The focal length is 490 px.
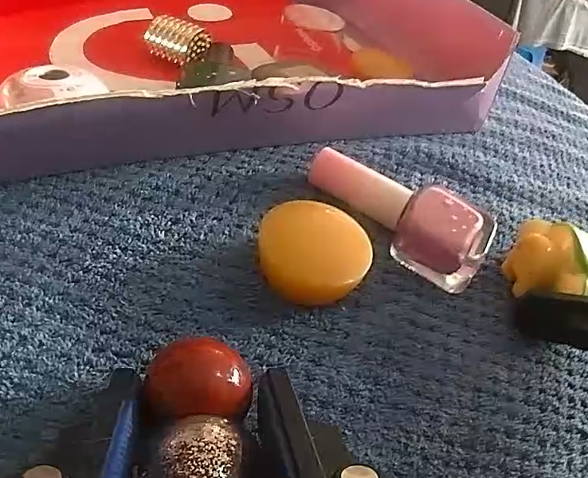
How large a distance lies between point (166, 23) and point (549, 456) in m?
0.278

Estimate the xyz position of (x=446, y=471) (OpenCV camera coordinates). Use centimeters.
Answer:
(4.7, 6.5, 12.7)

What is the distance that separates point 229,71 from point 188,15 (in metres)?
0.139

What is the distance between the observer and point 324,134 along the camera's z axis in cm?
22.7

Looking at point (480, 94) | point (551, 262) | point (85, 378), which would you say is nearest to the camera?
point (85, 378)

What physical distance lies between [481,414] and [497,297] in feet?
0.181

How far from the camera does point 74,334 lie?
0.425 ft

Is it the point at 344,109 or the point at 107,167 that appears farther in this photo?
the point at 344,109

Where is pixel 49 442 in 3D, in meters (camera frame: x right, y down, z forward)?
(-0.060, 0.052, 0.105)

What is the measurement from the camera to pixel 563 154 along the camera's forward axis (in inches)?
11.99

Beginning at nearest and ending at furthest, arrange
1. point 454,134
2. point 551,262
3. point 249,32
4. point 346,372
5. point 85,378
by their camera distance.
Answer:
point 85,378 < point 346,372 < point 551,262 < point 454,134 < point 249,32

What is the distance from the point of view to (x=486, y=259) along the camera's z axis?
198 millimetres

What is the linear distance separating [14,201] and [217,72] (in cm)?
10.9

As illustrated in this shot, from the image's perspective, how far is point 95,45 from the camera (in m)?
0.267

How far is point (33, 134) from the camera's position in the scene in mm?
150

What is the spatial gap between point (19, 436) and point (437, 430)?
0.387 ft

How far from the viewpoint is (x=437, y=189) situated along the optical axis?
7.61 inches

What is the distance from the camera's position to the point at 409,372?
5.86 inches

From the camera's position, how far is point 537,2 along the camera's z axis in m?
1.144

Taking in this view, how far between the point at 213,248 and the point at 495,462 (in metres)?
0.118

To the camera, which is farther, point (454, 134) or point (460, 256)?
point (454, 134)

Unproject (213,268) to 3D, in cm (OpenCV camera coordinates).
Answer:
(-2.7, 1.0, 16.1)

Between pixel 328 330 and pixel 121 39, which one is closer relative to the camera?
pixel 328 330
